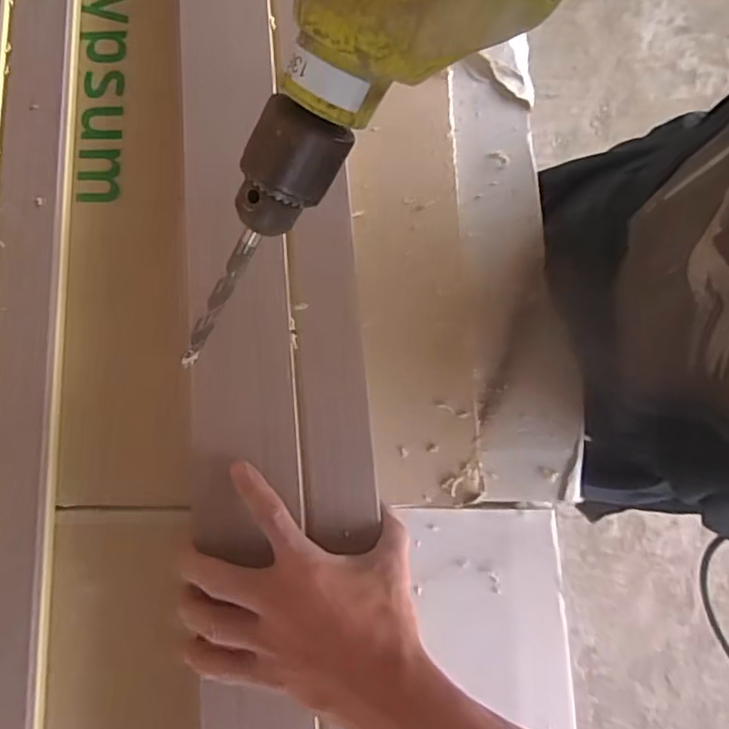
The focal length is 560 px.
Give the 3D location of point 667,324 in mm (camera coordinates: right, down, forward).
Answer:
(162, -27, 347)

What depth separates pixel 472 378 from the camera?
1.431 feet

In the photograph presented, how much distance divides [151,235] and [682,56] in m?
1.59

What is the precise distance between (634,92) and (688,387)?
1.42 m

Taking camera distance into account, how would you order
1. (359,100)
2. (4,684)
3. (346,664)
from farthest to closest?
(4,684), (346,664), (359,100)

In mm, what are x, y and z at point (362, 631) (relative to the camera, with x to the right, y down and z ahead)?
(-5, 136, 327)

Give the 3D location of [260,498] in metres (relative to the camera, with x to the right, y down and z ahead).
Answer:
(-0.065, 0.078, 0.351)

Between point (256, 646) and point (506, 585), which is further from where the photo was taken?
point (506, 585)

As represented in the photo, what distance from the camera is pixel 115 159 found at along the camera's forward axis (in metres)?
0.40

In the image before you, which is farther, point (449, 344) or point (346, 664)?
point (449, 344)

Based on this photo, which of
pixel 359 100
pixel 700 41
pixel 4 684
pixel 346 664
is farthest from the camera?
pixel 700 41

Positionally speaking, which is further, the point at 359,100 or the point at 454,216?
the point at 454,216

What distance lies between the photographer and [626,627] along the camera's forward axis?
1.41 metres

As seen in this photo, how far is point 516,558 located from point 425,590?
0.213 feet

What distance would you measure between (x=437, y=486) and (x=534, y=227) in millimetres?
208

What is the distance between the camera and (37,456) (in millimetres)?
367

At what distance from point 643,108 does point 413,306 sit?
53.82 inches

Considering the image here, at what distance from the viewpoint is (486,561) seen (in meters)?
0.43

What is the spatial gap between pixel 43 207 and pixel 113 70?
13.3 cm

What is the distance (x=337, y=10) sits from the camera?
179 millimetres

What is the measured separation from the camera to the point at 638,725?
1415mm

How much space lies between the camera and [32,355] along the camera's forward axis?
0.37 m

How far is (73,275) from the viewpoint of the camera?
390mm
